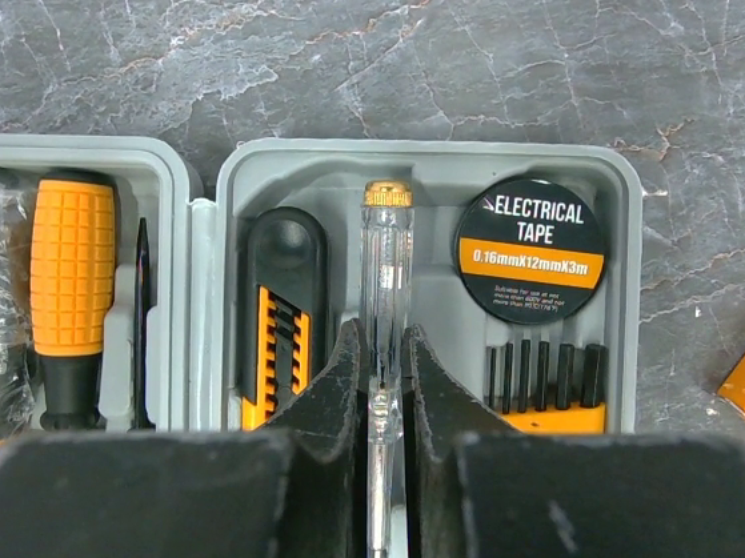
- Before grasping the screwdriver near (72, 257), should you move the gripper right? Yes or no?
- no
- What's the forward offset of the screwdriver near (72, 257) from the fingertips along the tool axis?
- Roughly 2.2 centimeters ahead of the tips.
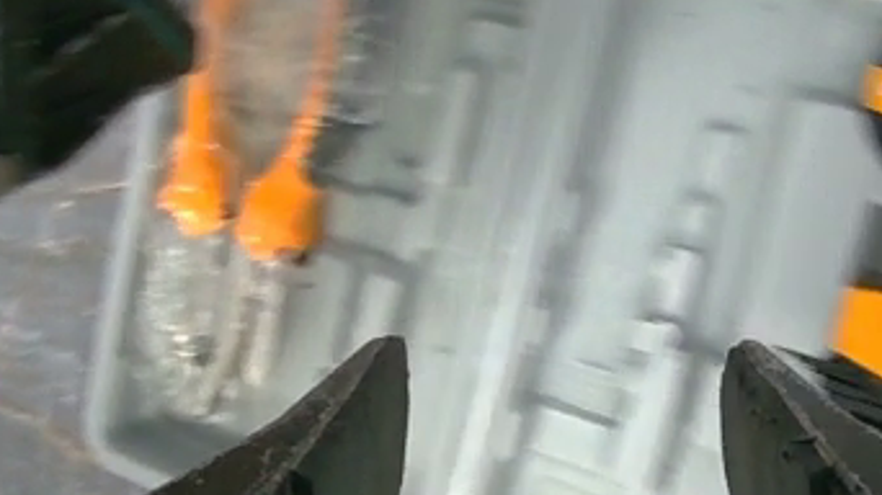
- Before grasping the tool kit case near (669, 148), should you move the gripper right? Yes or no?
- yes
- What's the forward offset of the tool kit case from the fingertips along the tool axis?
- Roughly 11.1 centimeters ahead of the tips.
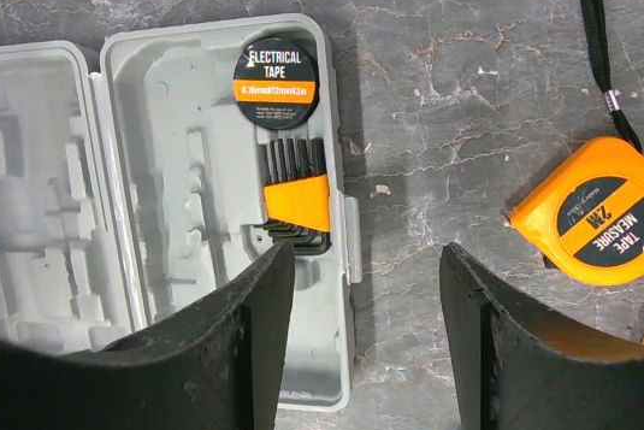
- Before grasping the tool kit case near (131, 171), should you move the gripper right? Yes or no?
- no
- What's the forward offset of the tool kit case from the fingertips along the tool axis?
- Roughly 9.4 centimeters ahead of the tips.
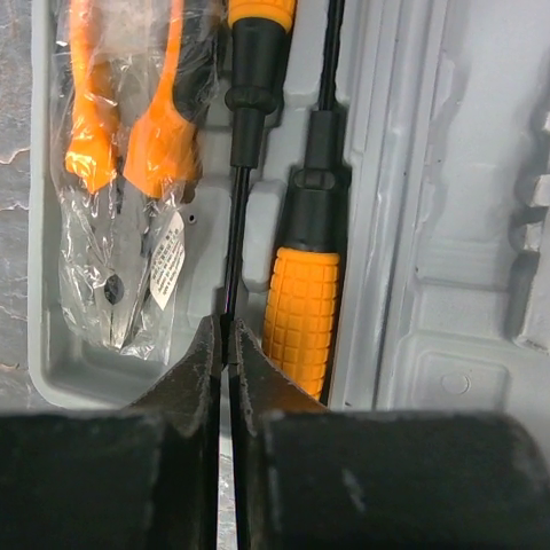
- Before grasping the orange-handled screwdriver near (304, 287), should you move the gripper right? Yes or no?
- yes
